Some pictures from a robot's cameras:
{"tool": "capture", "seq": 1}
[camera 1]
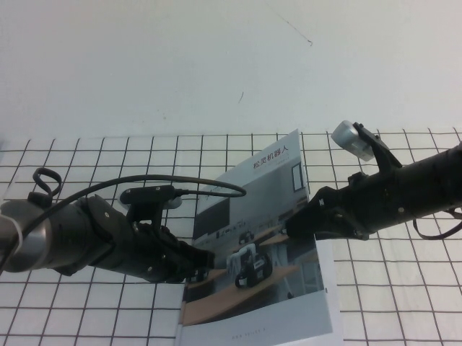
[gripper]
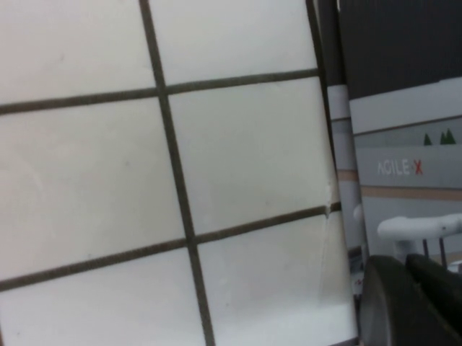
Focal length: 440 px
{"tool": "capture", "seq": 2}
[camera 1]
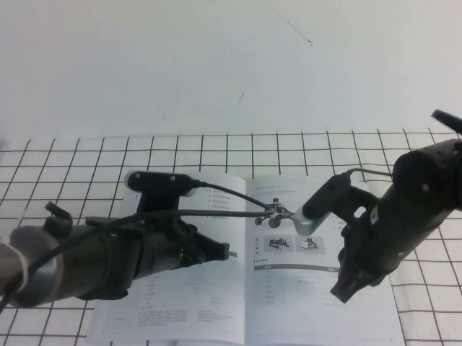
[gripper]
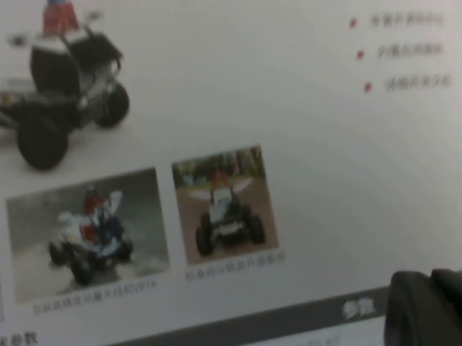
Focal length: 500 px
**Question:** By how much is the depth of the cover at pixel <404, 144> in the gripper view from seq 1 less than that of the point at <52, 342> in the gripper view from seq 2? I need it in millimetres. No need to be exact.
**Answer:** 20

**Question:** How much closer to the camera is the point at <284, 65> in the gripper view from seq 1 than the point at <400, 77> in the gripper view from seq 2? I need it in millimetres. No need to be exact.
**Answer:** 35

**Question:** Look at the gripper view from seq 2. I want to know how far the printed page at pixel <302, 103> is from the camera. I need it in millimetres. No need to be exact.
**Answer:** 160

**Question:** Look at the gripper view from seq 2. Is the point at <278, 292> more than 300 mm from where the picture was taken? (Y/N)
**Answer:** N

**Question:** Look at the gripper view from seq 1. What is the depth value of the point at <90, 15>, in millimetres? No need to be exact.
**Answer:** 112

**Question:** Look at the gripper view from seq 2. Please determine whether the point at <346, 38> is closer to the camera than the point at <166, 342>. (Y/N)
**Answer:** N

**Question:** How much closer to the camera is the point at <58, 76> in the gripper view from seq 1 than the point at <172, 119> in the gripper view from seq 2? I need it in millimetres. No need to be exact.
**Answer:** 49

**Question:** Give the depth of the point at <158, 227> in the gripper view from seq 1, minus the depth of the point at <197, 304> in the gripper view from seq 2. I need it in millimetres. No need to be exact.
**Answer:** -24

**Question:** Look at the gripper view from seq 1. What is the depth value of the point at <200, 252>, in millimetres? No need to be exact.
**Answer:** 127

